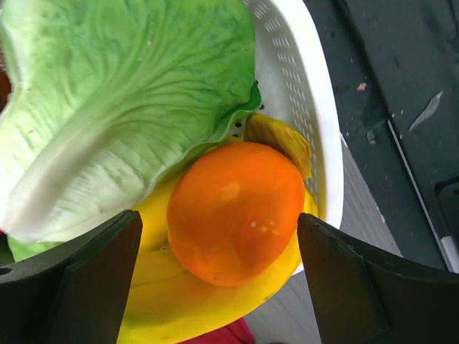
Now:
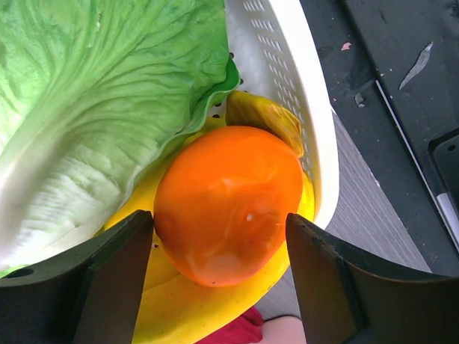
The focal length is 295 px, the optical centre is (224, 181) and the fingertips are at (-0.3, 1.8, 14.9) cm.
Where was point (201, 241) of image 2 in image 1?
[206, 239]
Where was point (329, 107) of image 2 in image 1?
[339, 134]
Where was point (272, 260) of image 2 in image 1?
[272, 269]
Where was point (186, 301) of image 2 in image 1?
[188, 296]
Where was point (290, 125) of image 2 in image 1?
[300, 147]
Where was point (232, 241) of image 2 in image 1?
[237, 242]
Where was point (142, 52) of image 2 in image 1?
[181, 69]
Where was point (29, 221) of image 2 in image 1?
[62, 202]
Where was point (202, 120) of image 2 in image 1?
[224, 133]
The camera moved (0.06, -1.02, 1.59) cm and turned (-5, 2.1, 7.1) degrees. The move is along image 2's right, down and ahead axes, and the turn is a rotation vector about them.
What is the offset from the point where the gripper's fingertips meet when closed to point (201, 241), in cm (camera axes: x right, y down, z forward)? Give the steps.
Match in image 1: (206, 239)
Lens distortion: small
Without the rotation = (206, 239) rotated by (5, -2.1, -7.1) degrees = (201, 215)
Shift in y = 215 - 241 = -26 px
Pixels from centre = 215 - 181 = 34 px
Depth = (focal length * move down - pixels from centre * move ahead) / shift = (295 * (-1.02) - 34 * 1.59) / (-26) = (-300.9 - 54.06) / (-26) = -354.96 / (-26) = 13.7 cm
Right of the camera = (x - centre x) * depth / focal length = (201 - 224) * 13.7 / 295 = -1.1 cm
Down from the camera = (y - centre y) * depth / focal length = (241 - 181) * 13.7 / 295 = 2.8 cm
From the fingertips = (right, down, depth) - fingertips = (-1.1, 2.8, 13.7) - (-0.3, 1.8, 14.9) = (-0.8, 1.0, -1.2) cm
If I closed now, would that point be between the fingertips? yes
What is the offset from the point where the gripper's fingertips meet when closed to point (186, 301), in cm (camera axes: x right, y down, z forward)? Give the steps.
Match in image 1: (188, 296)
Lens distortion: small
Without the rotation = (188, 296) rotated by (5, -2.1, -7.1) degrees = (191, 272)
Shift in y = 272 - 301 = -29 px
Pixels from centre = 272 - 181 = 91 px
Depth = (focal length * move down - pixels from centre * move ahead) / shift = (295 * (-1.02) - 91 * 1.59) / (-29) = (-300.9 - 144.69) / (-29) = -445.59 / (-29) = 15.4 cm
Right of the camera = (x - centre x) * depth / focal length = (186 - 224) * 15.4 / 295 = -2.0 cm
Down from the camera = (y - centre y) * depth / focal length = (301 - 181) * 15.4 / 295 = 6.3 cm
From the fingertips = (right, down, depth) - fingertips = (-2.0, 6.3, 15.4) - (-0.3, 1.8, 14.9) = (-1.7, 4.5, 0.5) cm
If I closed now, would that point be between the fingertips? no
